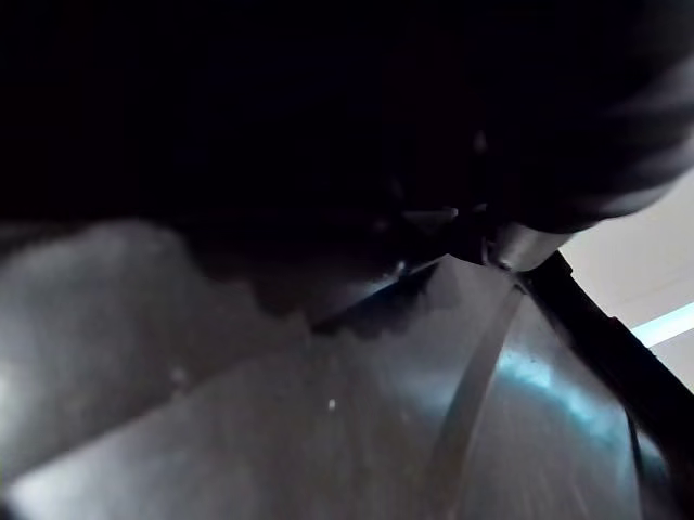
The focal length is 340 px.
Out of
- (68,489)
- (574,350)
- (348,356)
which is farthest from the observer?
(574,350)

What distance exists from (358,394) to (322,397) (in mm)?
11

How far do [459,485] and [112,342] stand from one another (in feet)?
0.38

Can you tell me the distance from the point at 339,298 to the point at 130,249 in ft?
0.16

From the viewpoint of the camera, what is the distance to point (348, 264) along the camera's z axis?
3.82 inches

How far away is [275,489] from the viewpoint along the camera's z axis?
0.270ft

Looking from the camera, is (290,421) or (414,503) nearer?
(290,421)

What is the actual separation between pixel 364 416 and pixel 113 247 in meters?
0.07

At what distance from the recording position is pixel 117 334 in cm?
6.0

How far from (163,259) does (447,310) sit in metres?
0.10

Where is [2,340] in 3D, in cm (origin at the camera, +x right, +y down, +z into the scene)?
(-5.2, 0.9, 4.9)

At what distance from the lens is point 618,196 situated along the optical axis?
66 mm

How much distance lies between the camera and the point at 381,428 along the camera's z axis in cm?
8.9

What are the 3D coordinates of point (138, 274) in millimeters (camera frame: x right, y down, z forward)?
(-43, -1, 68)

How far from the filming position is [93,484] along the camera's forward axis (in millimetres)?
64

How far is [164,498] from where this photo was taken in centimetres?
7.0

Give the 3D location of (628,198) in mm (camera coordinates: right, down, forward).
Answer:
(54, -16, 68)

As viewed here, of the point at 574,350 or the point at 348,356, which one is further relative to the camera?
the point at 574,350

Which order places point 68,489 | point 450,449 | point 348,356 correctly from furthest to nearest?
point 450,449
point 348,356
point 68,489

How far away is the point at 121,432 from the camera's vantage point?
0.05m

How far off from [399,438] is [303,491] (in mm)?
29

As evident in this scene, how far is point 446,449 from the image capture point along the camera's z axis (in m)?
0.12

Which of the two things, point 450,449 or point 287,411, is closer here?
point 287,411
